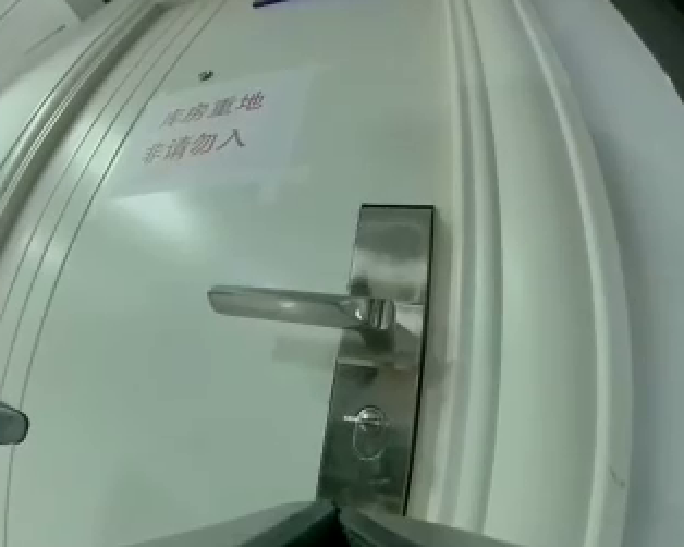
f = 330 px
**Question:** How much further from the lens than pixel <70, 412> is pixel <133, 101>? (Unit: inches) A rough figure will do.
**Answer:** ~11 inches

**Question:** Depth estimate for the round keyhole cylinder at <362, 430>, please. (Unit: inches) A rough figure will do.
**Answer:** ~9 inches

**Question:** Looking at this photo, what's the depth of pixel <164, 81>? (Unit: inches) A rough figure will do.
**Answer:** ~23 inches

